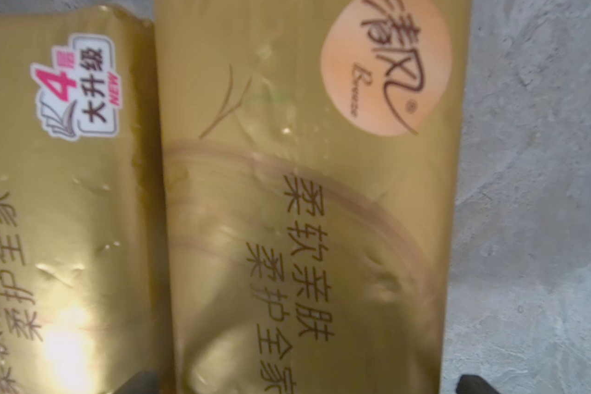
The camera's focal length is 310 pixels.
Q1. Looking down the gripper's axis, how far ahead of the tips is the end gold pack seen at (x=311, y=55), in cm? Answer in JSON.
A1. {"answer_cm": 1.9}

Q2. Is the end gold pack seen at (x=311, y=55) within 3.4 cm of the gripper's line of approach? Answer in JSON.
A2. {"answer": false}

